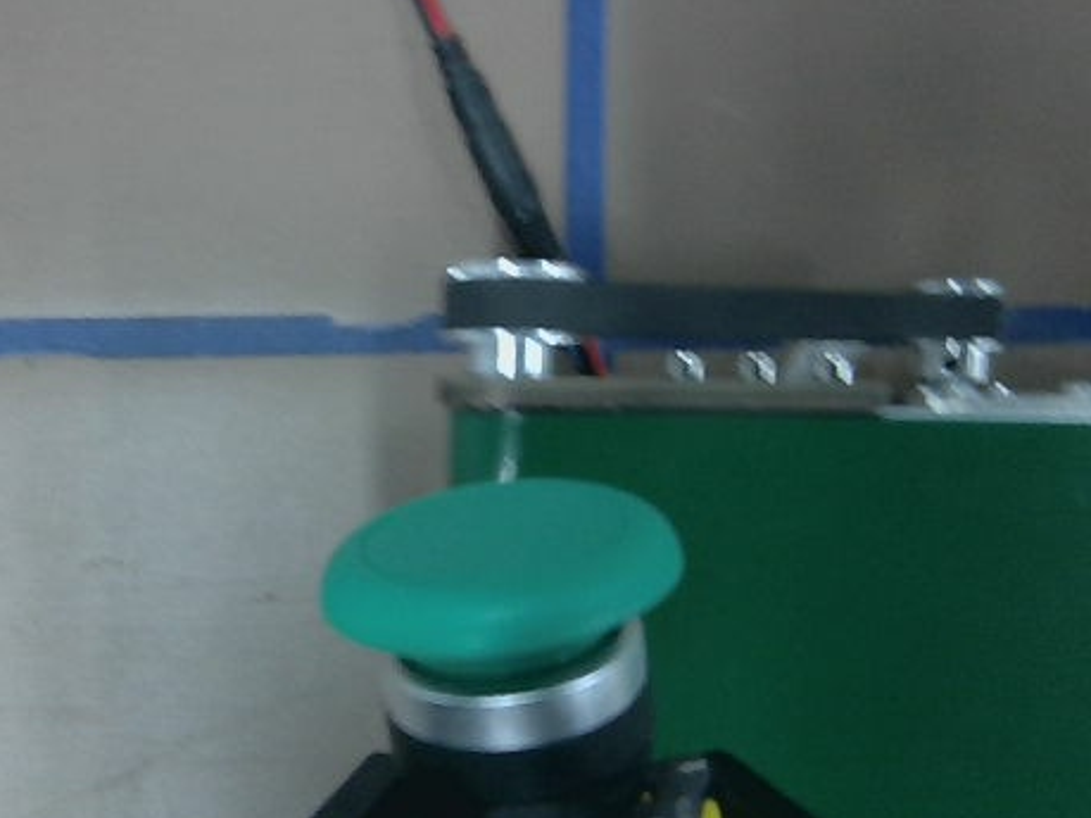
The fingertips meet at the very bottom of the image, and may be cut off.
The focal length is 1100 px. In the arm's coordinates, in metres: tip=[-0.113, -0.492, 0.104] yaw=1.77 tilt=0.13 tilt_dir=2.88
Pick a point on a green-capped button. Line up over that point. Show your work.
Green-capped button: at (486, 581)
Going straight down, the gripper lands at: (480, 632)
Gap right in the picture ≈ -0.010 m
Gap up in the picture ≈ 0.037 m
Picture right, in the arm's axes = (cos(yaw), sin(yaw)) = (cos(1.77), sin(1.77)) = (-0.198, 0.980)
Picture up, in the arm's axes = (-sin(yaw), cos(yaw)) = (-0.980, -0.198)
Move = gap right × picture right + gap up × picture up = -0.010 × (-0.198, 0.980) + 0.037 × (-0.980, -0.198) = (-0.034, -0.017) m
Goal = tip + move = (-0.113, -0.492) + (-0.034, -0.017) = (-0.147, -0.509) m
Length of the move = √((-0.034)² + (-0.017)²) = 0.038 m
Already lined up (within 0.02 m)? 0.038 ≥ 0.02, so no
